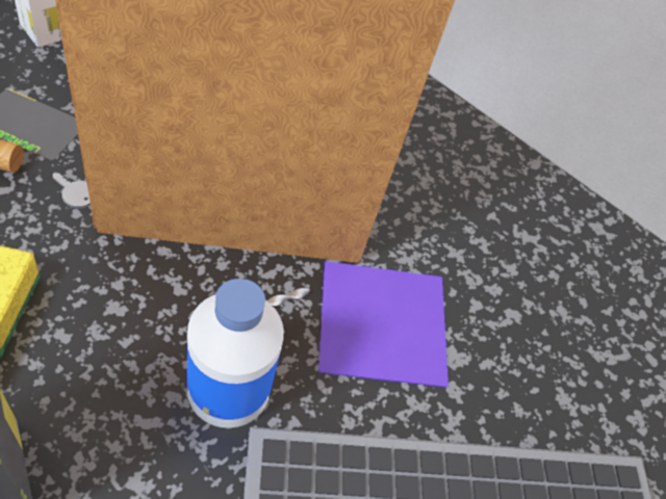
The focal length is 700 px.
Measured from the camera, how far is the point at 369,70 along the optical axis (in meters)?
0.441

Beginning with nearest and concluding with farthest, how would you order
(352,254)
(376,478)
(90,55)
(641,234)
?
(90,55), (376,478), (352,254), (641,234)

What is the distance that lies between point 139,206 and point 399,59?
0.801ft

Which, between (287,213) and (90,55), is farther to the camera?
(287,213)

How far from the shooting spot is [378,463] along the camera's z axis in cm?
49.8

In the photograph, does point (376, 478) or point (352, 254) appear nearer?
point (376, 478)

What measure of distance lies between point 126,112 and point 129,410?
0.691ft

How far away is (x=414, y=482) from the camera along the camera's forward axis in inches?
19.45

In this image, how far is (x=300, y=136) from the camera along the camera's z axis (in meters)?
0.490

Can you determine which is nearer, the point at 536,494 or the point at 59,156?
the point at 536,494

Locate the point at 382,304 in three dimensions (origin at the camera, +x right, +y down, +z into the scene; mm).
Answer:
(42, 46, 592)

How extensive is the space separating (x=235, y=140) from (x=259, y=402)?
0.609ft

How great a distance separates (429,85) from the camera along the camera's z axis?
767 millimetres

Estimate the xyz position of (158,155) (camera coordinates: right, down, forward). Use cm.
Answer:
(-12.6, -6.8, 50.9)

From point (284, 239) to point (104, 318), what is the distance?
156mm

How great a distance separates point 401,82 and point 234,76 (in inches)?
4.18

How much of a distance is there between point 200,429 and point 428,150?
1.188 ft

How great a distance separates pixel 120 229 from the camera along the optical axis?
58.3 centimetres

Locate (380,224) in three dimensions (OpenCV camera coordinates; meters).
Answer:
(0.043, -0.023, 0.644)

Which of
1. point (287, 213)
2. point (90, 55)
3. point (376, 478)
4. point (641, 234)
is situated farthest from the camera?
point (641, 234)

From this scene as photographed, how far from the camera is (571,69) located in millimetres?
2299

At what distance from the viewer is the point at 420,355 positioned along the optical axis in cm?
57.1

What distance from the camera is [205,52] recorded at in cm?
43.2
